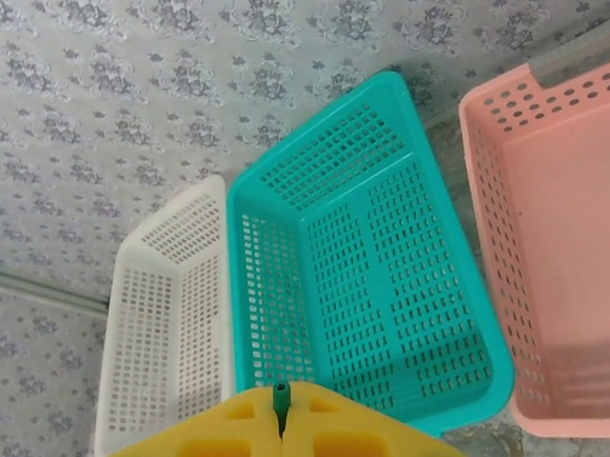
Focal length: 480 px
### I'd like the distance from the camera to the white basket at <159, 340>. Answer in centimetres.
72.3cm

### distance from camera to the spot at <449, 268>, in centimetres?
48.6cm

### I need to know which of the spot at <171, 56> and the spot at <284, 161> is farther from the camera.
the spot at <284, 161>

